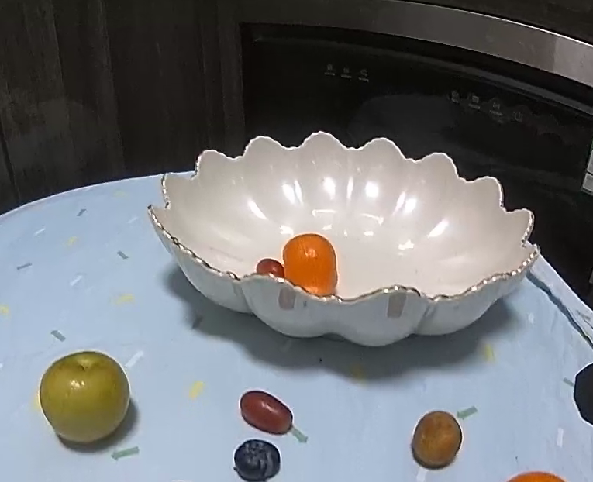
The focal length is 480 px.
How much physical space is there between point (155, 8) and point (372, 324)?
61.3 cm

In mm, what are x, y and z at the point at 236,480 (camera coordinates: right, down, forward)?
(-27, 113, 203)

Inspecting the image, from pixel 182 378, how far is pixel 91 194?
1.074 ft

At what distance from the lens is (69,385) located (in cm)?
20.1

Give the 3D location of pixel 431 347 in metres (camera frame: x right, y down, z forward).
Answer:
(0.090, 0.066, 0.300)

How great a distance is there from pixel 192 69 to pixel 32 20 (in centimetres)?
28.7

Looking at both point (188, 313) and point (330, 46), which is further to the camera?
point (330, 46)

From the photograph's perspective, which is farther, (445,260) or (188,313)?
(445,260)

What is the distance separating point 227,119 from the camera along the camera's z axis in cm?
82.1

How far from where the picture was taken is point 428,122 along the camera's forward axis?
1.997 feet

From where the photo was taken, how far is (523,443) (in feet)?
0.756

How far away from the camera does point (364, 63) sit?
62.9 centimetres

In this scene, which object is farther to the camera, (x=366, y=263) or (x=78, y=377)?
(x=366, y=263)

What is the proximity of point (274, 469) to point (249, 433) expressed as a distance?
0.098 ft

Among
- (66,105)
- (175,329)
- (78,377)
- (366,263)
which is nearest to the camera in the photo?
(78,377)

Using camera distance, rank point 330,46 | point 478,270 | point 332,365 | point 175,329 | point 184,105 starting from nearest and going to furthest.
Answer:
1. point 332,365
2. point 175,329
3. point 478,270
4. point 330,46
5. point 184,105

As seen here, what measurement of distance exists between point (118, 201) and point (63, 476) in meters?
0.350

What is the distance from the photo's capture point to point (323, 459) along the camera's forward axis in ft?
0.716

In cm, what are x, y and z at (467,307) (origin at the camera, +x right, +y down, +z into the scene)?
(9.7, 3.2, 25.5)

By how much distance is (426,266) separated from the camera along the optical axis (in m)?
0.378

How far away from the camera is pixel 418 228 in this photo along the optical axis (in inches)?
16.68

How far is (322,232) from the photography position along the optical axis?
423mm

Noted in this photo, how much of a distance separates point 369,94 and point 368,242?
0.317 metres
